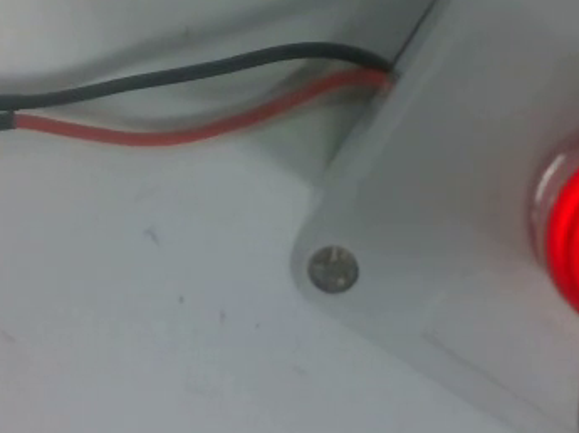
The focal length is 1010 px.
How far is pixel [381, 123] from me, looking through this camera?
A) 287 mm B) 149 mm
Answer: B
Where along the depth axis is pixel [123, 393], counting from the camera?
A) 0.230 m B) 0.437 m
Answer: A
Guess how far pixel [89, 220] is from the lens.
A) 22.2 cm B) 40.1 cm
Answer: A
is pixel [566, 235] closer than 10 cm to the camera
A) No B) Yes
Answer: A
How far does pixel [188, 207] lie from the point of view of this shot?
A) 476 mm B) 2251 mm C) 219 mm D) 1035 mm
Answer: C
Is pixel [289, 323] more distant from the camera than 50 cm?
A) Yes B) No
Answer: B
